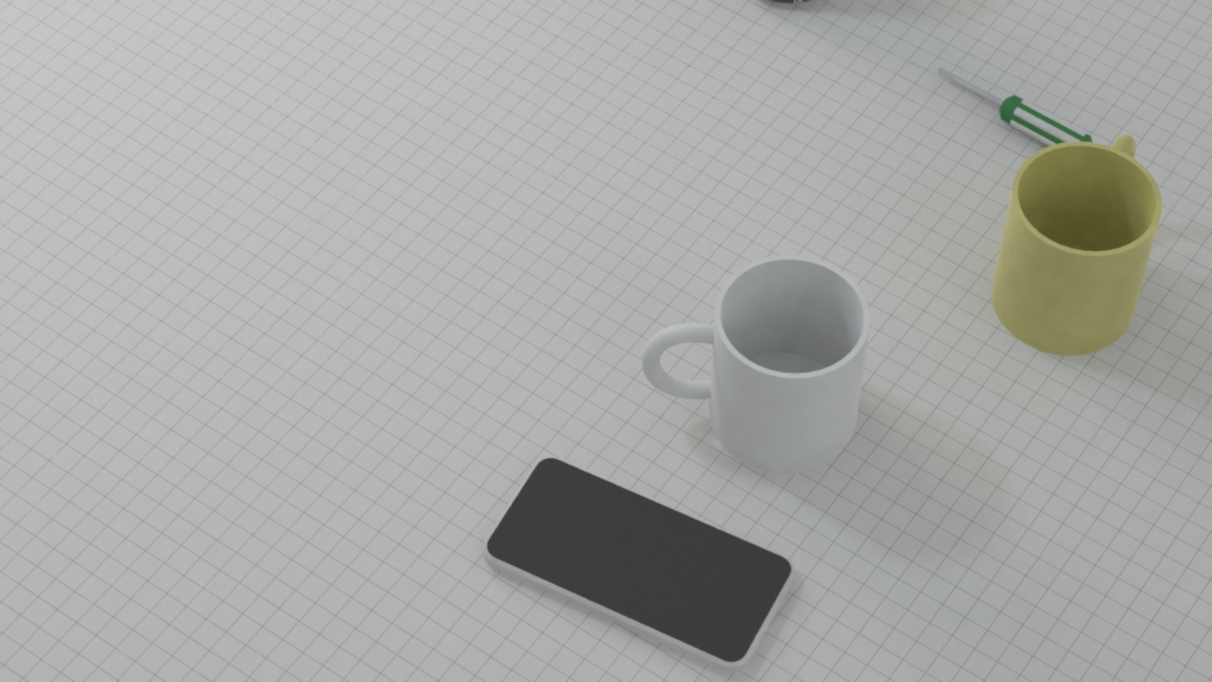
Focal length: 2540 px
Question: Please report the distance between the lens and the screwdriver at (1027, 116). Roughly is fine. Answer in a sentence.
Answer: The distance between the camera and the screwdriver at (1027, 116) comes out to 5 ft.

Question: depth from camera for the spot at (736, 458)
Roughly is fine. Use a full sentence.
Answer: The camera sees the spot at (736, 458) at a depth of 4 ft.

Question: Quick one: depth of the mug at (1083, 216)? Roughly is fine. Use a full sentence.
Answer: Seen from the camera, the mug at (1083, 216) lies at a depth of 5 ft.

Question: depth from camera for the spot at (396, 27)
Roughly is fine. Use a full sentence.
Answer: The range from the camera to the spot at (396, 27) is 5 ft.

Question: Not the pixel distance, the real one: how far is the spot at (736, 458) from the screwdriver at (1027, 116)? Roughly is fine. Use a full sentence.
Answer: A straight line from the spot at (736, 458) to the screwdriver at (1027, 116) would be 1 ft long.

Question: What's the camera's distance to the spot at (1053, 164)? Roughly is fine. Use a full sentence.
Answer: In camera coordinates, the spot at (1053, 164) has a depth of 4 ft.

